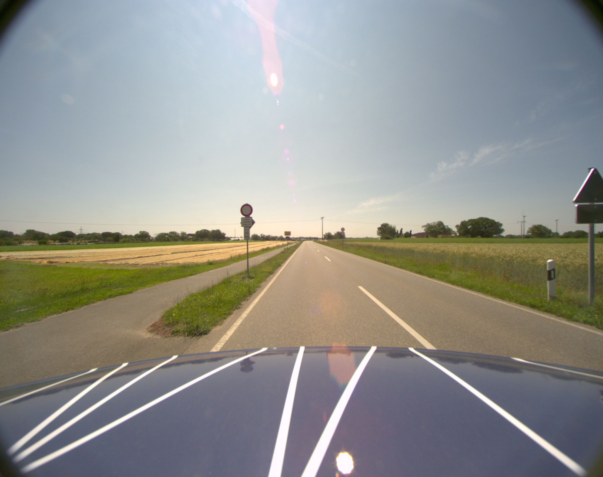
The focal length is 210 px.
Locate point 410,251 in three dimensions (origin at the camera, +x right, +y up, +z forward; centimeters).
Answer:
(798, -79, 1563)

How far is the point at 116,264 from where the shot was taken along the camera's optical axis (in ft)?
88.4

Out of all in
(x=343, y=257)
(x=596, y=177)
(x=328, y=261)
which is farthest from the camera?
(x=343, y=257)

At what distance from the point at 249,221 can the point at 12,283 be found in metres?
23.1

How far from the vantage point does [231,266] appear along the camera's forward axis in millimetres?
16942

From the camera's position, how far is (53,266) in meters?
24.1

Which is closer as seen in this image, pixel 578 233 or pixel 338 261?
pixel 578 233

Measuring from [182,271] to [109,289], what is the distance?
488 centimetres

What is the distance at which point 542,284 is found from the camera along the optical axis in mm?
6900

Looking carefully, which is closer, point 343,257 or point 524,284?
point 524,284

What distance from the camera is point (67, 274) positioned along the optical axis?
1823 cm

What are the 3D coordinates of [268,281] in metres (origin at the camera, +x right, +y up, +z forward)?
(-1.43, -1.65, 8.77)

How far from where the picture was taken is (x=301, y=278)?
29.7 ft

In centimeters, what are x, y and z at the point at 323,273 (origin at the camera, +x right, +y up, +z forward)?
(103, -156, 1031)

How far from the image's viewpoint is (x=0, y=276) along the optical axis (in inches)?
817

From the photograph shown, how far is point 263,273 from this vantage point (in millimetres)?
9755

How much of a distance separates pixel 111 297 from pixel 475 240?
51.6 metres

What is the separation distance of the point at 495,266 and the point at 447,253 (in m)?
2.59

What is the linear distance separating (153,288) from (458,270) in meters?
13.7

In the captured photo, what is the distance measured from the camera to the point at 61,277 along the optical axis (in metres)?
17.7

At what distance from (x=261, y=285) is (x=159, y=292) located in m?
4.05

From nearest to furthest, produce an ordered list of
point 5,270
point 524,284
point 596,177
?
point 596,177, point 524,284, point 5,270

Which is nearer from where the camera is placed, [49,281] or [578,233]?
[578,233]
